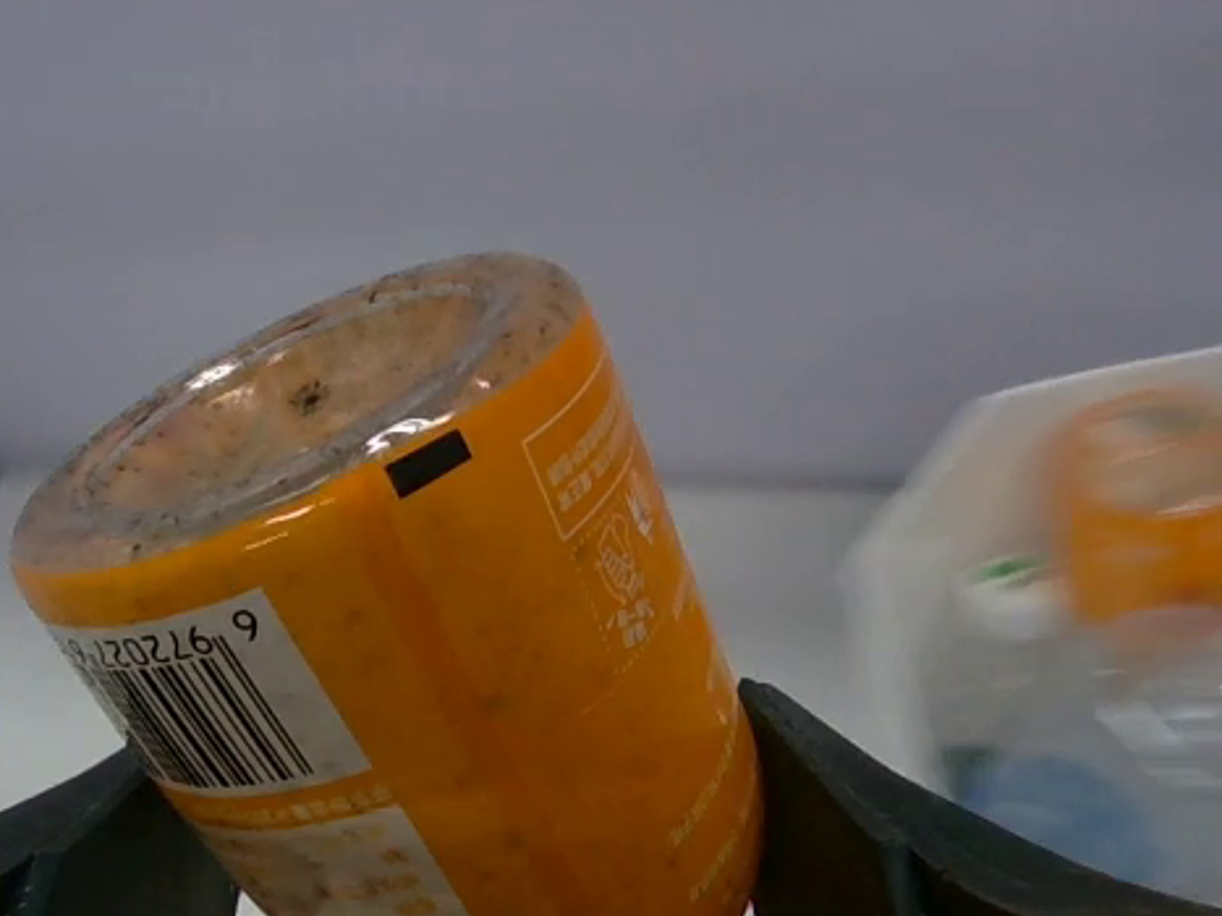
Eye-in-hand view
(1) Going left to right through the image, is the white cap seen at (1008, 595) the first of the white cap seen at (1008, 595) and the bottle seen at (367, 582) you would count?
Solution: no
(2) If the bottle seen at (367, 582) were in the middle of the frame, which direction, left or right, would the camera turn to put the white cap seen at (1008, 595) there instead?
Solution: right
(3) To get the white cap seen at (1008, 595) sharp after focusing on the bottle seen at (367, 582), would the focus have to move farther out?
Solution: yes
